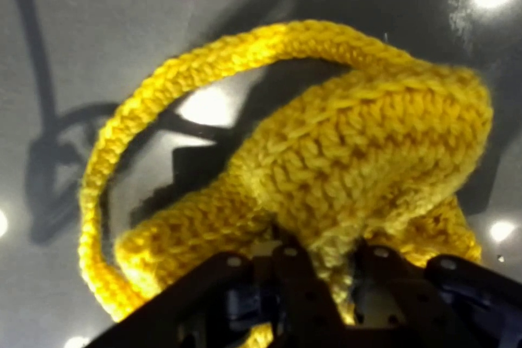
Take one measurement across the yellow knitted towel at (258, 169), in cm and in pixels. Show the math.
Actual size ≈ 15.0 cm
Opposite edges: (85, 173), (475, 164)
Apparent size = √((475 − 85)² + (173 − 164)²) = 390 px
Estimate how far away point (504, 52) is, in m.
0.159
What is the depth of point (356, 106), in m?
0.131
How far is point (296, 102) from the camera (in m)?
0.143
